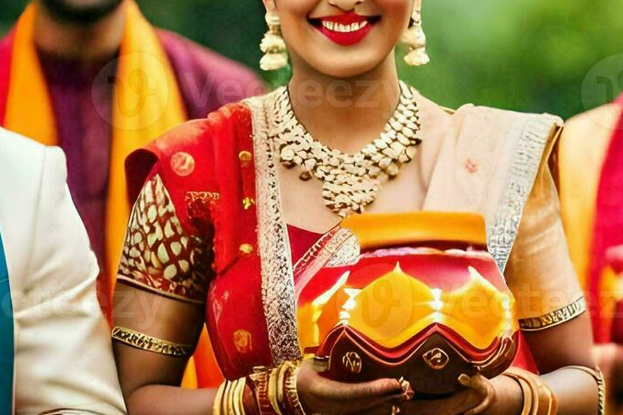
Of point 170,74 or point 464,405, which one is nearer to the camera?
point 464,405

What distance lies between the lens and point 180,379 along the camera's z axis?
4.36 metres

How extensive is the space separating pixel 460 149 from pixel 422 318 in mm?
711

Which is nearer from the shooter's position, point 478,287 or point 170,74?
point 478,287

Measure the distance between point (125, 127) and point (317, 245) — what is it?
1.14 meters

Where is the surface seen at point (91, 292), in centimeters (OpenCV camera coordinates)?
(-50, 19, 430)

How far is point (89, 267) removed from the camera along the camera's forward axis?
170 inches

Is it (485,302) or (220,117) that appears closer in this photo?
(485,302)

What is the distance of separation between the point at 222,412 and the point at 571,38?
1.85 m

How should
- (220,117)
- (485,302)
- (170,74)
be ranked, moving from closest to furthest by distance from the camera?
(485,302), (220,117), (170,74)

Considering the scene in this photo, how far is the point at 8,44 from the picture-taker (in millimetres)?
5328

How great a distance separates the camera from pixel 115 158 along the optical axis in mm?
5169

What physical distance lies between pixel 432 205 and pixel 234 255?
463mm

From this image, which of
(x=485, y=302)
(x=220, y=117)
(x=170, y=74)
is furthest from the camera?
(x=170, y=74)

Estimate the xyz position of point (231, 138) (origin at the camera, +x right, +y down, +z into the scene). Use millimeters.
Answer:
(-187, -162, 4391)

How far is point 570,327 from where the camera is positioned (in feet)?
14.0

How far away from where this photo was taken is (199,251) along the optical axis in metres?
4.32

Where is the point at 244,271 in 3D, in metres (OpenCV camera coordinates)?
(-0.15, 0.14, 4.23)

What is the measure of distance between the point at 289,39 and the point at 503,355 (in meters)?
0.97

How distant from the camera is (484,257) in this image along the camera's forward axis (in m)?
3.92

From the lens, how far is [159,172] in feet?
14.3

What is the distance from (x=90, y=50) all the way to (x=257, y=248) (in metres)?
1.25

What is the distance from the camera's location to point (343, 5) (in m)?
4.24
